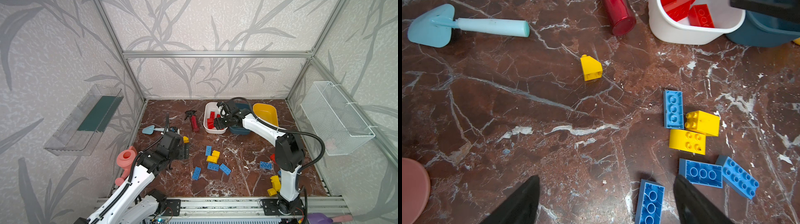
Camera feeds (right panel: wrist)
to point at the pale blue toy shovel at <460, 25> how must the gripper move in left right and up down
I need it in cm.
Left 23.2 cm; up 7.6 cm.
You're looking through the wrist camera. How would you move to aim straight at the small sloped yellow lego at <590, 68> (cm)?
Left 2.2 cm; up 1.7 cm.
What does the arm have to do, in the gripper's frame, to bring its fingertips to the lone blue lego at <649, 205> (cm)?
Right 6.8 cm; down 15.4 cm; forward 7.7 cm.
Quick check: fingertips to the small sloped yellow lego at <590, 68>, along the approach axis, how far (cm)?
18.4 cm.
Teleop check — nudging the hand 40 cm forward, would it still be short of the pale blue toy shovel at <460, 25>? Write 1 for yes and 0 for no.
0
